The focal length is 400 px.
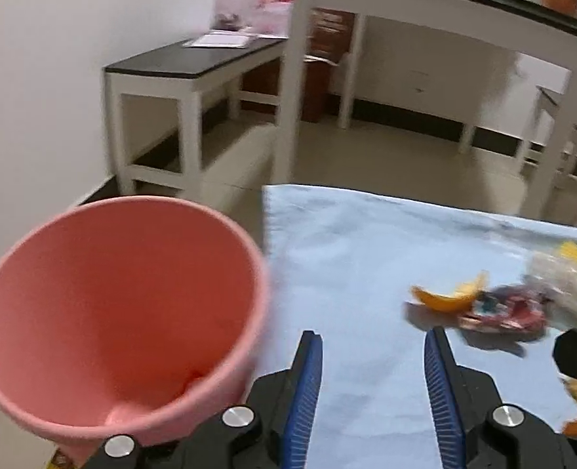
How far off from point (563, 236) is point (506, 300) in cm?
17.4

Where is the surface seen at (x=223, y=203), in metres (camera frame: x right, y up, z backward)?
(-0.213, 0.101, -1.311)

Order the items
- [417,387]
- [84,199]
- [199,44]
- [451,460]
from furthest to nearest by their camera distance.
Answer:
[199,44], [84,199], [417,387], [451,460]

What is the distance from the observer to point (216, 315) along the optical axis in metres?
0.34

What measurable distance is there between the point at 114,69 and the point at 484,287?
106.3 cm

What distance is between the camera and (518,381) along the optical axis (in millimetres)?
243

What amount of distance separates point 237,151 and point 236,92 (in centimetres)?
42.7

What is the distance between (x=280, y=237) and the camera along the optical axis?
14.19 inches

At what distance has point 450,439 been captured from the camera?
2.99 inches

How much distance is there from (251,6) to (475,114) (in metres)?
1.18

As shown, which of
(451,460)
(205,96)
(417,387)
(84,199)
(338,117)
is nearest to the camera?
(451,460)

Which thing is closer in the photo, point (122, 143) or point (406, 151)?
point (122, 143)

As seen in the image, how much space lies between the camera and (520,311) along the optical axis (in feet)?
0.87

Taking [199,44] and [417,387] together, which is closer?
[417,387]

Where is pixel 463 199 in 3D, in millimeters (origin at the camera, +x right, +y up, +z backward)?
(667, 139, -1442)

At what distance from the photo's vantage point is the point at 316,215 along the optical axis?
1.219ft

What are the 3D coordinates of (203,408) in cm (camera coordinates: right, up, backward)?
(-4.8, -9.0, -19.7)

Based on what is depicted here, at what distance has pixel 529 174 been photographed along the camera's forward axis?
1.69m

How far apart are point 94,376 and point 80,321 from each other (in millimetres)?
64

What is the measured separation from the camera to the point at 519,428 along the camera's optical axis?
0.213 ft

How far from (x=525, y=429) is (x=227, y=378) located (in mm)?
166

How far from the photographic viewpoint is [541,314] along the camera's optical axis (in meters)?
0.26

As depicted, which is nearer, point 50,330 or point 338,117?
point 50,330
